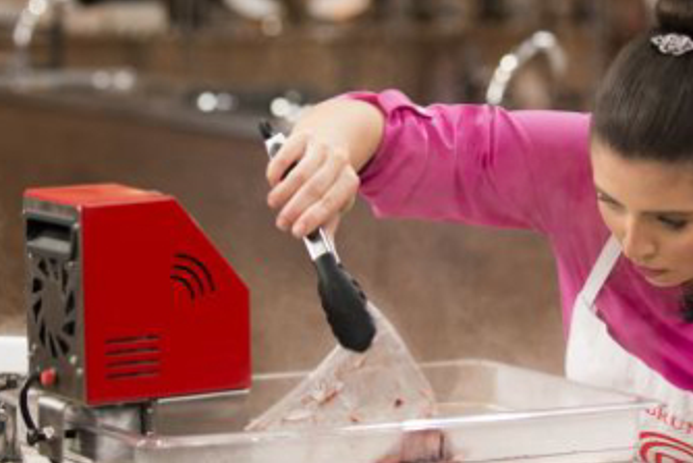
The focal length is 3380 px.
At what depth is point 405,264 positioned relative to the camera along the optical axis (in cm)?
763

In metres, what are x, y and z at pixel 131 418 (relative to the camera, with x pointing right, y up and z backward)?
(-0.17, -0.15, -2.68)

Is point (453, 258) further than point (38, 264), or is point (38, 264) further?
point (453, 258)

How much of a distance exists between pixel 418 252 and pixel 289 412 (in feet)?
16.1

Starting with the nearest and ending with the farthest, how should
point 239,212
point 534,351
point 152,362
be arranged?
1. point 152,362
2. point 534,351
3. point 239,212

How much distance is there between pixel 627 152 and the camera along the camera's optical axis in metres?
2.94

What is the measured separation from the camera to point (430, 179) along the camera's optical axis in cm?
333

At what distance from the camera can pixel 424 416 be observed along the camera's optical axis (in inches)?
110

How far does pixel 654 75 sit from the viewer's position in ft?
9.71

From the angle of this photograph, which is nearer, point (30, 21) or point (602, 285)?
point (602, 285)

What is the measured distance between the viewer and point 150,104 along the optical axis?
372 inches

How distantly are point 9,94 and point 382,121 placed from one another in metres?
6.92

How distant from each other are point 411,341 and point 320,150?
3.42 m

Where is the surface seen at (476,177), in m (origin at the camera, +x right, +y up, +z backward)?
(0.13, 0.05, -3.35)

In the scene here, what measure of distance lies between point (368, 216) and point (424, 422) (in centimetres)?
514

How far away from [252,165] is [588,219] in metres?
5.16

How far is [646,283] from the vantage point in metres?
3.27

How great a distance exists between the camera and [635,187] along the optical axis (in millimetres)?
2937

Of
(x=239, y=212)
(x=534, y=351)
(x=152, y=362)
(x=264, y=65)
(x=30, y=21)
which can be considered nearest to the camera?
(x=152, y=362)

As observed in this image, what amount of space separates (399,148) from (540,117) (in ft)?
0.50

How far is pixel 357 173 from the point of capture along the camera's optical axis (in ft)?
10.7

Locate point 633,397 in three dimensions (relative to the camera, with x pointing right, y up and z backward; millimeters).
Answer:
(235, -136, -2760)

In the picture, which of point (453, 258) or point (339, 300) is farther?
point (453, 258)
